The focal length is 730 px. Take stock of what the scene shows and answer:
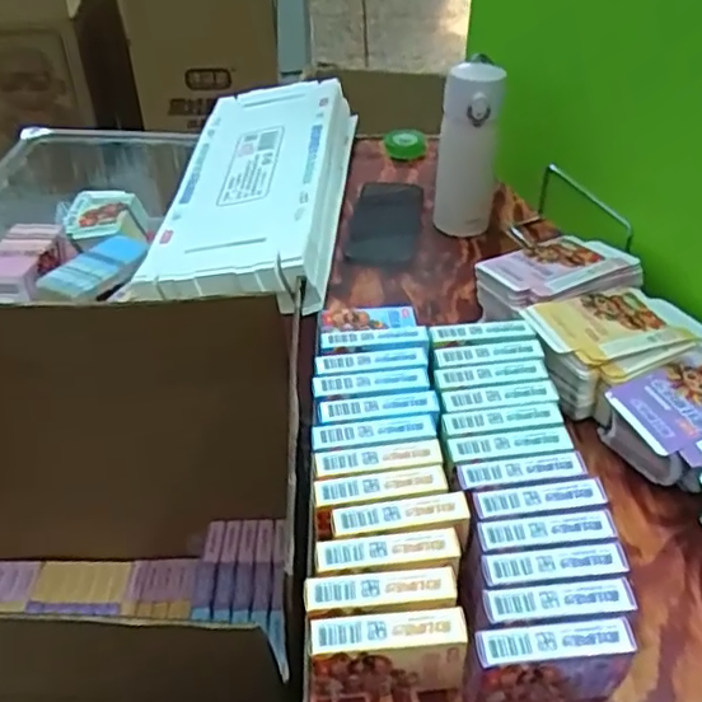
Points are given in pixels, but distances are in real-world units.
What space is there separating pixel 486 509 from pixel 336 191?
0.487 m

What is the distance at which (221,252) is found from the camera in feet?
2.519

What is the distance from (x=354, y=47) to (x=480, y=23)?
1737 mm

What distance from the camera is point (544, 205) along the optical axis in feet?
2.784

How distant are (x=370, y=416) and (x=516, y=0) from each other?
56.6 cm

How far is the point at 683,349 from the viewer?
0.621 m

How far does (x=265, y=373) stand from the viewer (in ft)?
2.722

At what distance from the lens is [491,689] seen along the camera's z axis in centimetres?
43.9

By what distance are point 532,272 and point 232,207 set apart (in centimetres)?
36.1

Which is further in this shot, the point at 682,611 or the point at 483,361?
the point at 483,361

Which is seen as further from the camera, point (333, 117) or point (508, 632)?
point (333, 117)

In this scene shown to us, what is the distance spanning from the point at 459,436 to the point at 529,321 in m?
0.147

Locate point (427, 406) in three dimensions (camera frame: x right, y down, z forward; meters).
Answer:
(0.060, 0.042, 0.565)

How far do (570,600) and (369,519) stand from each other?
135 mm

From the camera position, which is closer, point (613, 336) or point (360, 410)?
point (360, 410)

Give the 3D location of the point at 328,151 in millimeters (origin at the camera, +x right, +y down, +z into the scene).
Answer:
(-27, -244, 886)

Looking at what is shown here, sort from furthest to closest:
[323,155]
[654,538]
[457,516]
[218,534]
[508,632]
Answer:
[218,534] → [323,155] → [654,538] → [457,516] → [508,632]

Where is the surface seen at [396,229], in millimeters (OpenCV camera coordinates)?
(53, -143, 849)

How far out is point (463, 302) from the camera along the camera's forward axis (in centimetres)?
75.7

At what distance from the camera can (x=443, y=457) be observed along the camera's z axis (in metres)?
0.531

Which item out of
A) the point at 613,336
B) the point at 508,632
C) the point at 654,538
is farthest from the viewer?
the point at 613,336

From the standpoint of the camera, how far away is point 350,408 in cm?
56.6

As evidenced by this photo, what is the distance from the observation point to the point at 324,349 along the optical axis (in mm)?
616
